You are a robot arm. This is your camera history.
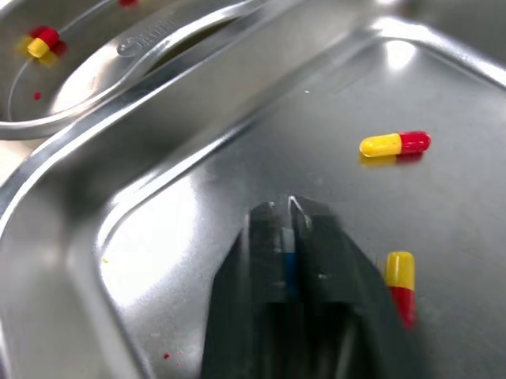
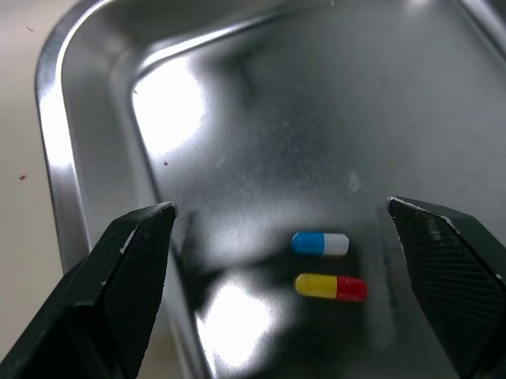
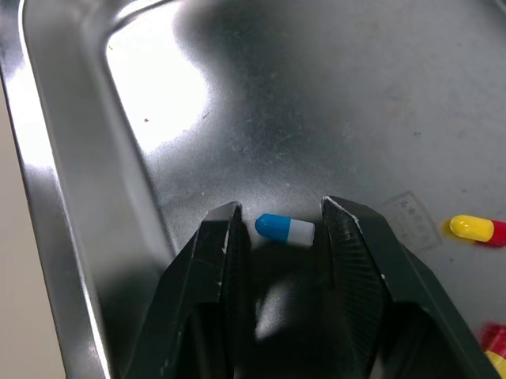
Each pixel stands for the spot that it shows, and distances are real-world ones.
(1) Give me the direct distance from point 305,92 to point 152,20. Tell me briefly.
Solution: Somewhere around 7 cm.
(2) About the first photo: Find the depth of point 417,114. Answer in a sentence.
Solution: I'd estimate 12 cm.
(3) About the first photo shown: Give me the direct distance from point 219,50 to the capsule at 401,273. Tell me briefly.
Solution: 10 cm or so.
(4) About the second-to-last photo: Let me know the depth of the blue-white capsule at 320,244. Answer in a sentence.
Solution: I'd estimate 11 cm.
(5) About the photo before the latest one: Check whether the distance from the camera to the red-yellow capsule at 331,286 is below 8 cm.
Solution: No.
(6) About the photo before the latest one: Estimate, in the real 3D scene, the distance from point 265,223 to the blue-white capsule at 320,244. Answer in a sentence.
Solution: My estimate is 2 cm.
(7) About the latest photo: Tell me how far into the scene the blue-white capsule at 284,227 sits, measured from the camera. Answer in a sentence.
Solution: That's 10 cm.
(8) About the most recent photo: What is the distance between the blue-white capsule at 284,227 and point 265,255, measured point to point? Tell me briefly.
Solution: Around 1 cm, point to point.
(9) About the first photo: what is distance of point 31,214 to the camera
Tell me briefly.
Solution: About 10 cm.
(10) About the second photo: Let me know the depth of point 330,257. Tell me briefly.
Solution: Somewhere near 11 cm.
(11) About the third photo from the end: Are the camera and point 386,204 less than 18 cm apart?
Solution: Yes.
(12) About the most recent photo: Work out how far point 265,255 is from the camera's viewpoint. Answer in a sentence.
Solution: That's 10 cm.
